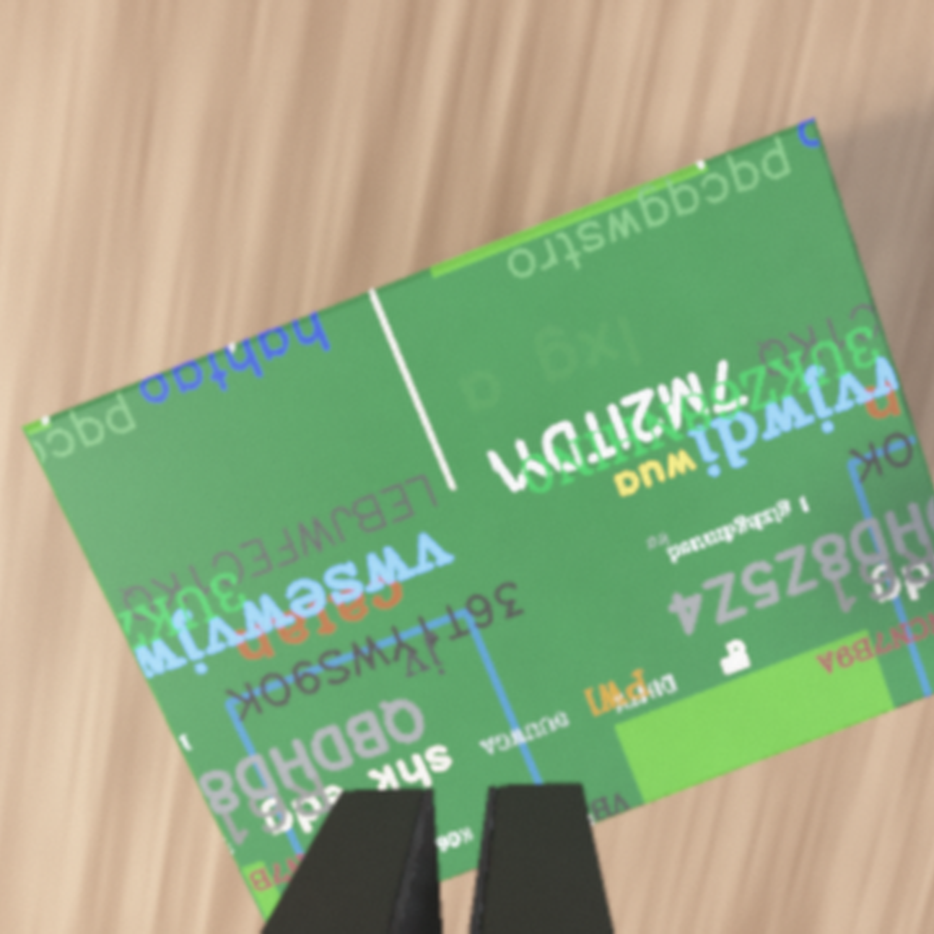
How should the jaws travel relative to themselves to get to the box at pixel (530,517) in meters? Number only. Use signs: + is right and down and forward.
[+0.004, -0.019, +0.043]
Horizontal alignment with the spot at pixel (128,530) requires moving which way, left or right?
left
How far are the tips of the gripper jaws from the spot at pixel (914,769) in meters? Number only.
0.165
